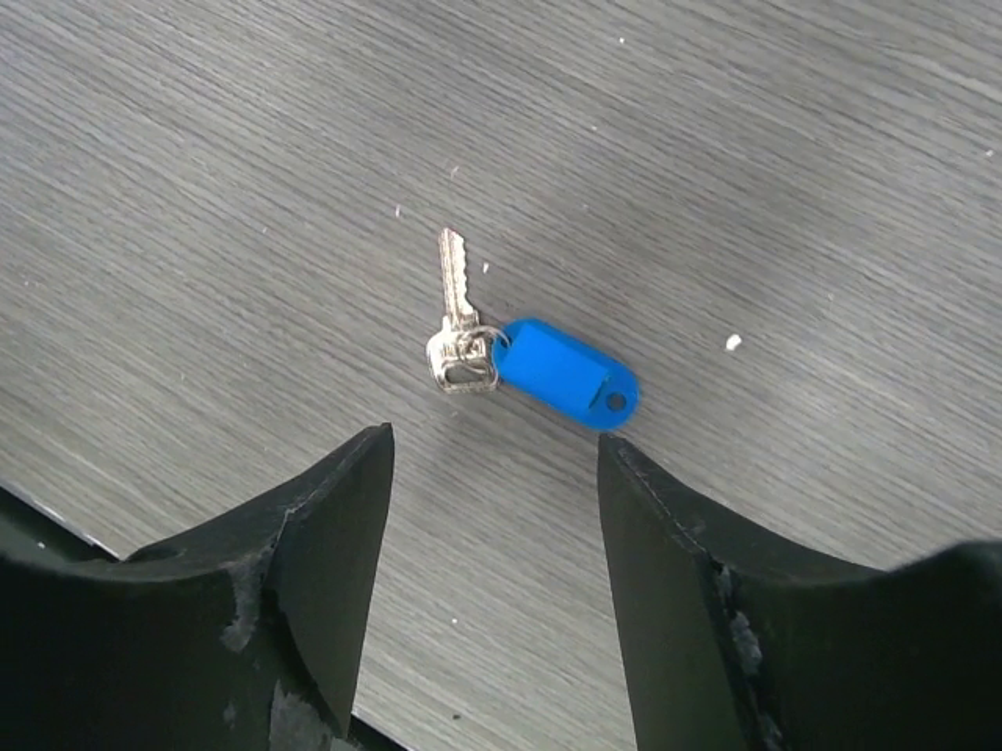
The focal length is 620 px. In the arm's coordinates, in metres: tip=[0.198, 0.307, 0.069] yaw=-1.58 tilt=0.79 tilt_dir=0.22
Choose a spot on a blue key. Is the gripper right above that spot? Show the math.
Blue key: pixel (551, 366)
Spot straight below the gripper: (530, 412)
Gap right in the picture ≈ 0.008 m
Gap up in the picture ≈ 0.016 m
Picture right, in the arm's axes = (cos(yaw), sin(yaw)) = (cos(-1.58), sin(-1.58)) = (-0.009, -1.000)
Picture up, in the arm's axes = (-sin(yaw), cos(yaw)) = (1.000, -0.009)
Move = gap right × picture right + gap up × picture up = 0.008 × (-0.009, -1.000) + 0.016 × (1.000, -0.009) = (0.016, -0.008) m
Target = tip + move = (0.198, 0.307) + (0.016, -0.008) = (0.214, 0.299) m
Length of the move = √(0.016² + (-0.008)²) = 0.018 m
Lined up (within 0.02 m)? 0.018 < 0.02, so yes
